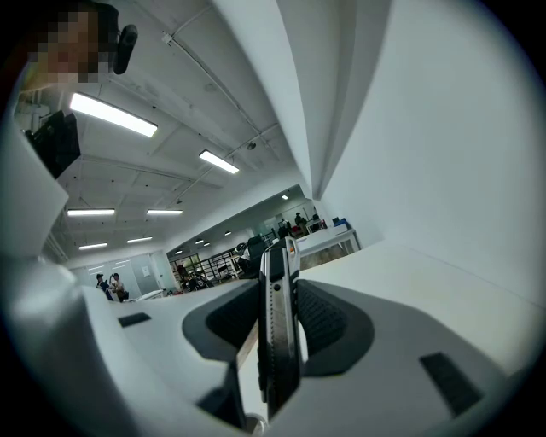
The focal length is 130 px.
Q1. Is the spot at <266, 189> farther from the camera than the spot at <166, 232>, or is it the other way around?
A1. the spot at <166, 232>

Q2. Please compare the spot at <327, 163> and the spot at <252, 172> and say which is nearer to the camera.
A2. the spot at <327, 163>

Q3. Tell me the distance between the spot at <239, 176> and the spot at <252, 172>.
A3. 0.53m

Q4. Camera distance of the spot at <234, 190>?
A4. 4.47m

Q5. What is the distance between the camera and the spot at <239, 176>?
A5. 4.42m

